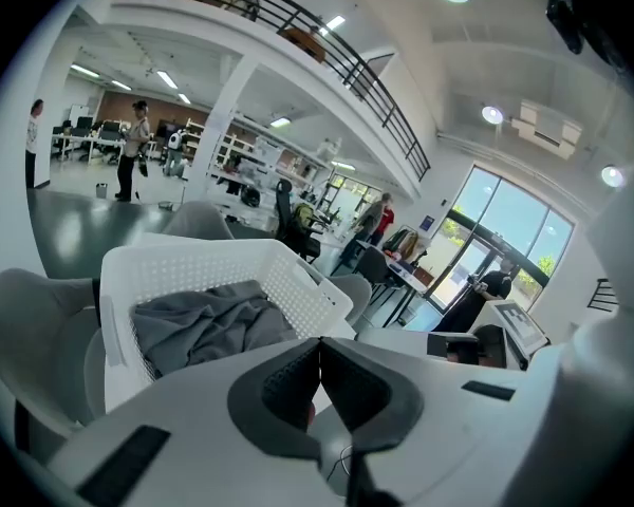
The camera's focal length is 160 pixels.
Question: Is the camera closer to the grey clothes at <211, 326> than to the surface at <196, 170>? Reply YES or NO.
Answer: YES.

Question: Farther one, the surface at <361, 205> or the surface at <431, 282>?
Answer: The surface at <361, 205>.

Question: Distance between the surface at <180, 257> and the grey clothes at <211, 326> please
Answer: 5.4 in.

Question: Would the surface at <180, 344> be farther from the viewpoint than the surface at <323, 295>? Reply YES or NO.
Answer: NO.

Question: How distant is the surface at <361, 205> from the surface at <323, 295>?
Answer: 254.4 in.

Question: i need the depth for the surface at <348, 182>
Answer: 268.2 in.

Question: Looking at this photo, what's the depth of the surface at <180, 257>?
Answer: 9.4 in.

